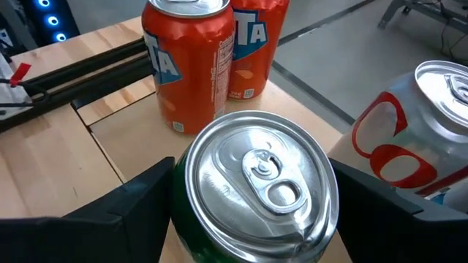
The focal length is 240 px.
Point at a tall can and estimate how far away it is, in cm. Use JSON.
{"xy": [189, 26], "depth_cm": 14.5}
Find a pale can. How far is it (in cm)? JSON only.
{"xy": [404, 145], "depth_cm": 12.5}
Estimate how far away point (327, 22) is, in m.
2.385
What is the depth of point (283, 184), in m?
0.083
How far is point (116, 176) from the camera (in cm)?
35.1
